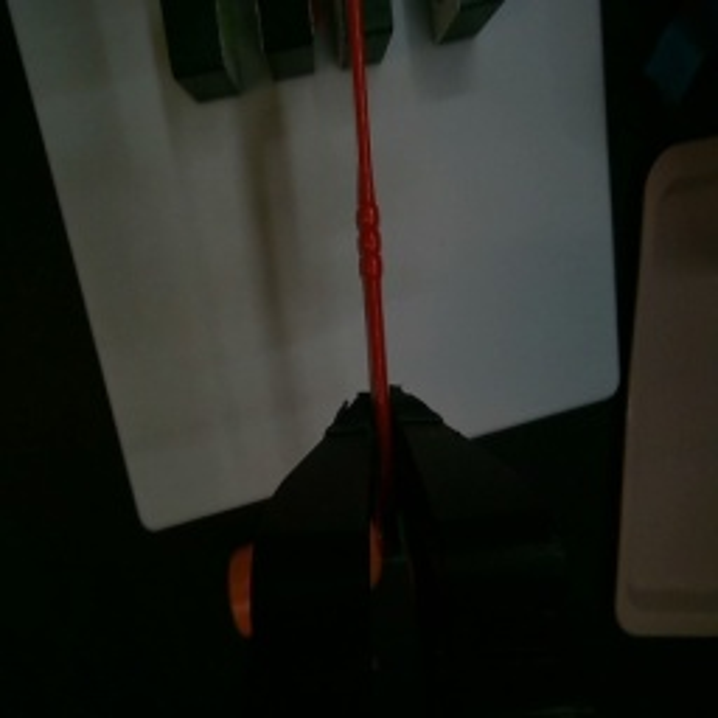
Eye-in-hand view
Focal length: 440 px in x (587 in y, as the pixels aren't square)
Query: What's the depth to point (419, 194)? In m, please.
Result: 0.215 metres
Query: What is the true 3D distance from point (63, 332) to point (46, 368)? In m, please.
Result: 0.019 metres
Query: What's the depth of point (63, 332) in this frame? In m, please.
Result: 0.226 metres
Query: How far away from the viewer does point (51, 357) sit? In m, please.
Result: 0.229 metres
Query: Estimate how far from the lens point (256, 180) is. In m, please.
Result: 0.212 metres
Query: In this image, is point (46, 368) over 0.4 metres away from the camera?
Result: no
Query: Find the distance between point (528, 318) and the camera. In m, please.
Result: 0.229 metres
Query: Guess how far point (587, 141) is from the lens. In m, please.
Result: 0.212 metres
